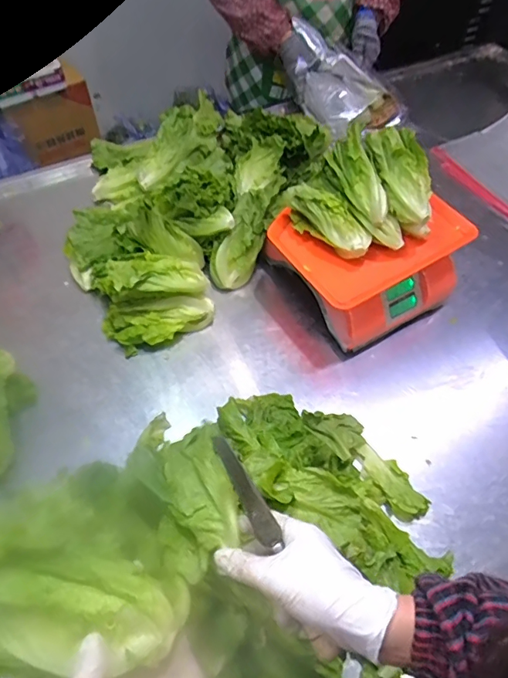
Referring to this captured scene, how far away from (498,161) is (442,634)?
39.94 inches

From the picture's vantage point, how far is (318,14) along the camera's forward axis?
108.5cm

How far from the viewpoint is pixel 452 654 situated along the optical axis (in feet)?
1.085

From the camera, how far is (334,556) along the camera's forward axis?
40.5cm

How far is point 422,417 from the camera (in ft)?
2.412

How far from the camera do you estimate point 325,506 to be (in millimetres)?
567

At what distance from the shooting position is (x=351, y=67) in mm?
1036

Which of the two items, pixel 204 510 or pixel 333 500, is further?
pixel 333 500

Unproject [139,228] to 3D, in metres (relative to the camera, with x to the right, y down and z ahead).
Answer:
(-0.178, -0.172, 0.765)

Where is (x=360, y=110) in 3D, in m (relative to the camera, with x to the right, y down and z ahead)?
(0.227, -0.487, 1.050)

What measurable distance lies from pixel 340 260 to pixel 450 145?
549 mm

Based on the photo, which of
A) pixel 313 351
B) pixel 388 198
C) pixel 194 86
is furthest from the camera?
pixel 194 86

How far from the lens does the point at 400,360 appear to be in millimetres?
805

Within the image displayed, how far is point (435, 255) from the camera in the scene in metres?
0.790

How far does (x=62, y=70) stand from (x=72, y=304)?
1.150m

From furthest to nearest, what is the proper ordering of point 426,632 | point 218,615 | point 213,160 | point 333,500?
point 213,160 → point 333,500 → point 218,615 → point 426,632

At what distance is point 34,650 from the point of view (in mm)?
351

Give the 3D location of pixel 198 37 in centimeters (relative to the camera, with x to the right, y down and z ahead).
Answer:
(-19.2, -103.6, 169.0)

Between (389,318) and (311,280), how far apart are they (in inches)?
5.93

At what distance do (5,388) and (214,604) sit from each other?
1.375 ft

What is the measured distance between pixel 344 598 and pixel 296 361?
0.450 metres

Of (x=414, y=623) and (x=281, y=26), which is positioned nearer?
(x=414, y=623)

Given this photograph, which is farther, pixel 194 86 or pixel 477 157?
pixel 194 86
